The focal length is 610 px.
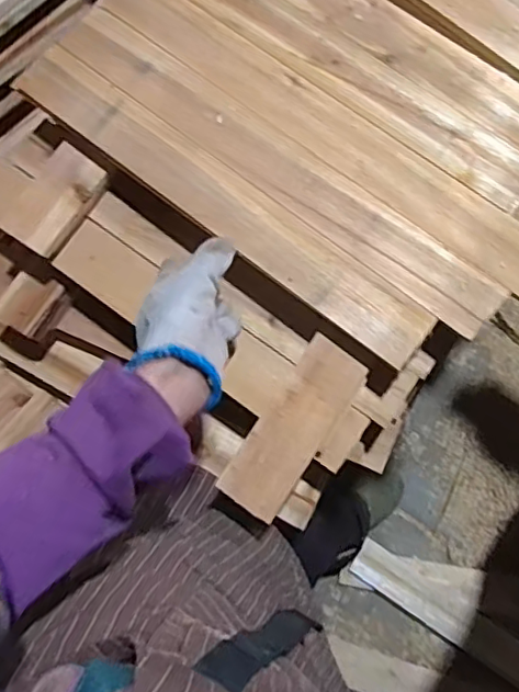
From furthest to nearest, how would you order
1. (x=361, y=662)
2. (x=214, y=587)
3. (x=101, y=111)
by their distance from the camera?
(x=361, y=662)
(x=101, y=111)
(x=214, y=587)

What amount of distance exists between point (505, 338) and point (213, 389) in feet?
3.168

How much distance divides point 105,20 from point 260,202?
0.258m

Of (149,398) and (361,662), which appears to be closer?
(149,398)

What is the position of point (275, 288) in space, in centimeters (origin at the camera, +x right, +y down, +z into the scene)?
(1.8, -5.6, 57.7)

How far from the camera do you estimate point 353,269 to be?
55.7cm

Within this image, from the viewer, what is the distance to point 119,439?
0.409 metres

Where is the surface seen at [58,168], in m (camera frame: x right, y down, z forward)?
(-0.206, -0.189, 0.645)

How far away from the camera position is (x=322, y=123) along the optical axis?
0.575 m

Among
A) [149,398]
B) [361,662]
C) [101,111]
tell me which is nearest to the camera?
[149,398]

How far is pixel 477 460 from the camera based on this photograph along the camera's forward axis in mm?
1185

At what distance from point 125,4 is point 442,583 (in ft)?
3.456

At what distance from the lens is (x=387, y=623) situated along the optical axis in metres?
1.163

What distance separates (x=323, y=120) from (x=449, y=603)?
912 mm

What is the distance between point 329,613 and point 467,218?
0.865 m

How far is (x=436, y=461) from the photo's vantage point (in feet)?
3.955

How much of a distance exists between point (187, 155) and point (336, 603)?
90.0 centimetres

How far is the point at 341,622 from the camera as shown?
46.25 inches

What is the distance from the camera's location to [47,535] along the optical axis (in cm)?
39.4

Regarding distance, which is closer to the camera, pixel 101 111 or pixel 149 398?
pixel 149 398

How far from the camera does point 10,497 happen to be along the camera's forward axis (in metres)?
0.392

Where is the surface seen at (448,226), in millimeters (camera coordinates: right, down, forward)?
(179, -113, 549)

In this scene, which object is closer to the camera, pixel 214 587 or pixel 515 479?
pixel 214 587
